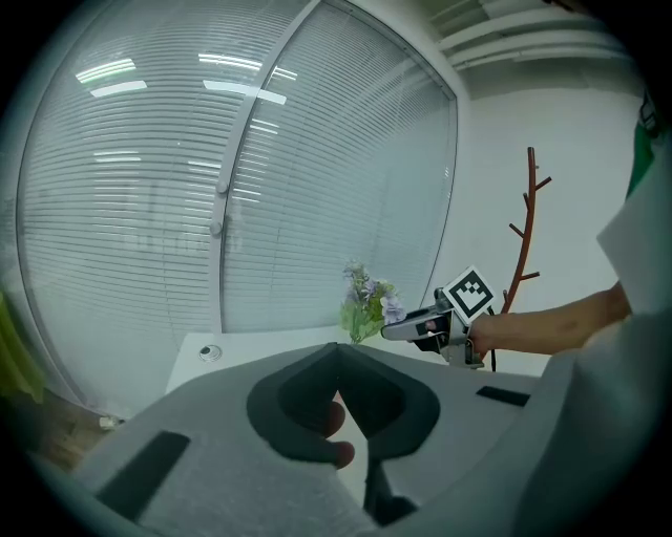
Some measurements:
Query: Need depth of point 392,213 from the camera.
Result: approximately 64.4 cm
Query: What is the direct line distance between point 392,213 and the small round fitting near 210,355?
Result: approximately 81.6 cm
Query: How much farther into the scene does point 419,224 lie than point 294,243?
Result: approximately 26.7 cm
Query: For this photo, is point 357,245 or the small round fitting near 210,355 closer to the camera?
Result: the small round fitting near 210,355
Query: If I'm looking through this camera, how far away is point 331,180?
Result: approximately 48.6 cm
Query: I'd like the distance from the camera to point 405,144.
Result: approximately 58.1 cm
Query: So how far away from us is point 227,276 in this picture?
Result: approximately 41.7 cm
